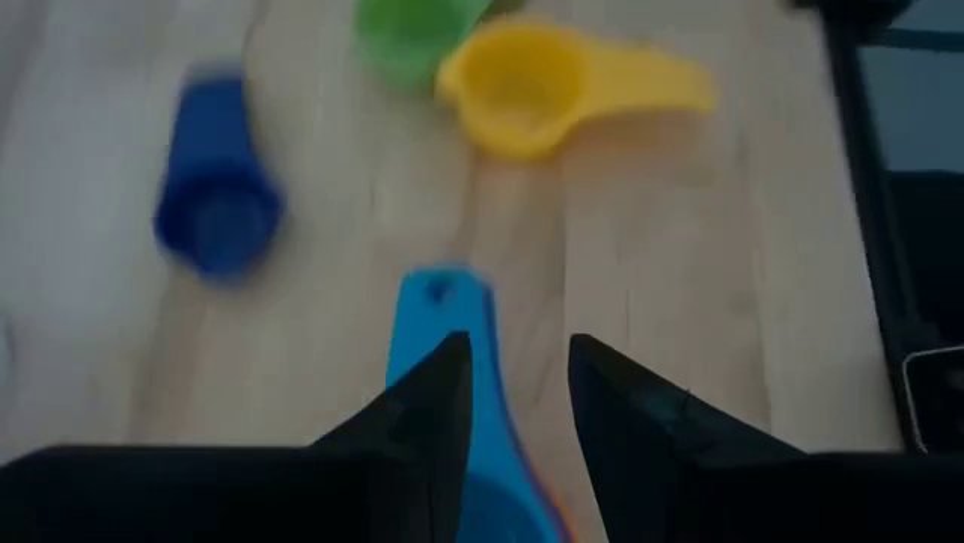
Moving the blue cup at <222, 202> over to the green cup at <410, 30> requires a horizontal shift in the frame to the right.
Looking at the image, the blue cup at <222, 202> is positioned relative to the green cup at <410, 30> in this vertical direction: down.
